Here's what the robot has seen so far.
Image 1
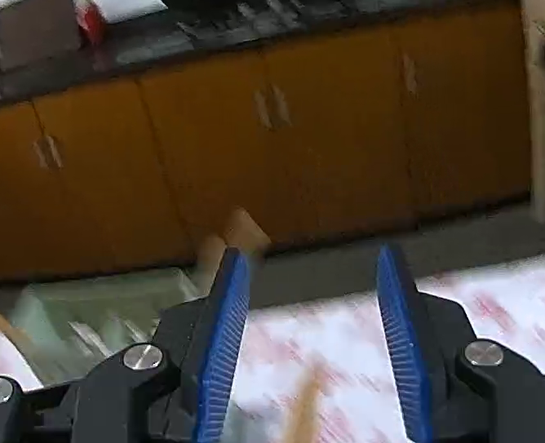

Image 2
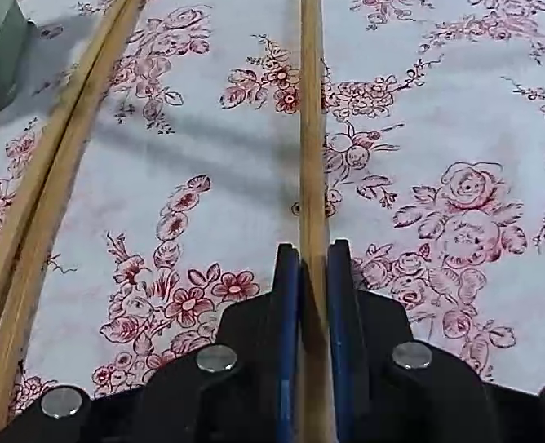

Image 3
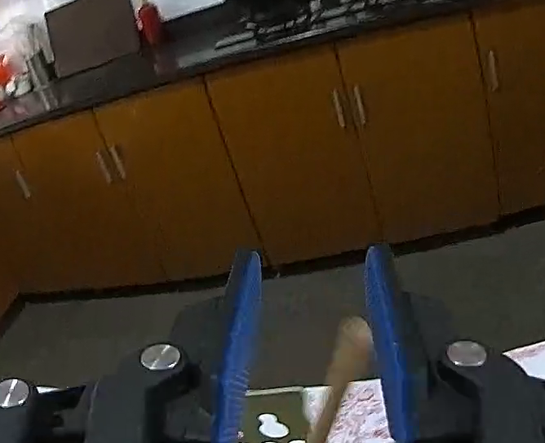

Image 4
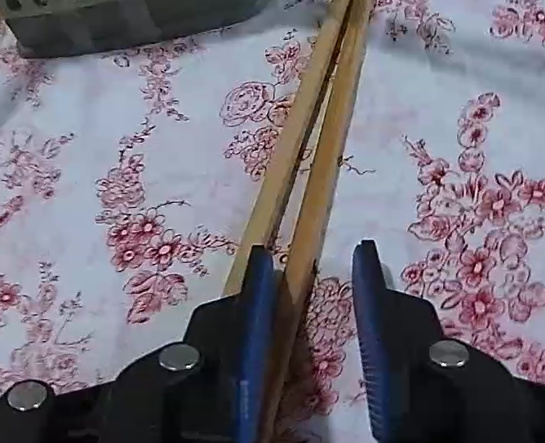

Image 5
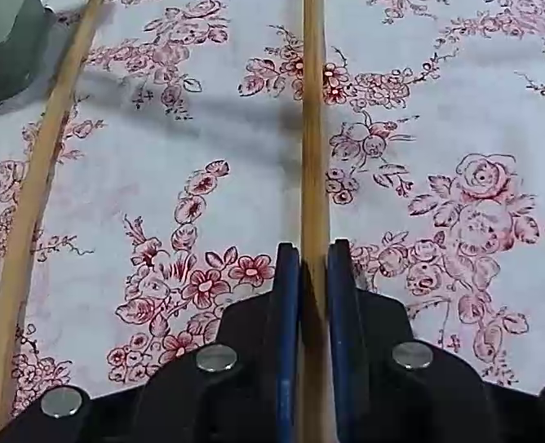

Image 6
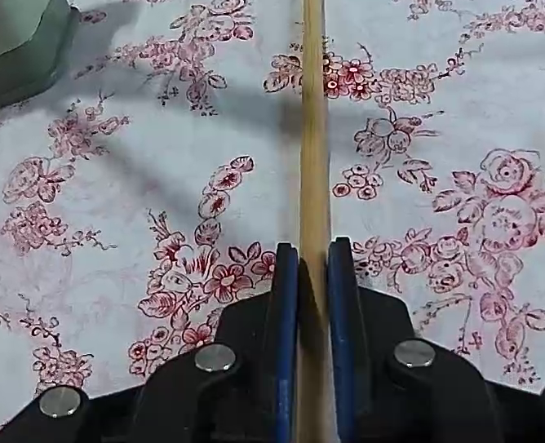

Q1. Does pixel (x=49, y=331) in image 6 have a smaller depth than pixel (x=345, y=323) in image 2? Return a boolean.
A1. False

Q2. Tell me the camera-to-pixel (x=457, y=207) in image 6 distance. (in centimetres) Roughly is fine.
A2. 14

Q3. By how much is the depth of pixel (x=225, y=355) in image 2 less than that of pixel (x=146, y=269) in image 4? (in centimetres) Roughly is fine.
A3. 7

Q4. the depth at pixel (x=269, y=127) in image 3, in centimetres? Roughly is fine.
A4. 141

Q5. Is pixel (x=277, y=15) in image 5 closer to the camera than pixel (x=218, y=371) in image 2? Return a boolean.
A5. False

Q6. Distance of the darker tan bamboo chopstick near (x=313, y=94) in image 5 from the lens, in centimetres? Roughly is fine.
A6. 17

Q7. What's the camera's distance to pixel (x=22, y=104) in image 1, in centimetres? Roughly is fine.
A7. 147

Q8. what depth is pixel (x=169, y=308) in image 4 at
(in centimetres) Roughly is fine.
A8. 14

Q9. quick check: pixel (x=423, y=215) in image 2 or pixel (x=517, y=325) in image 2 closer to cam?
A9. pixel (x=517, y=325) in image 2

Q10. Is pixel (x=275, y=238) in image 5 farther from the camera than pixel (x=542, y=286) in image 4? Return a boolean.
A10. True

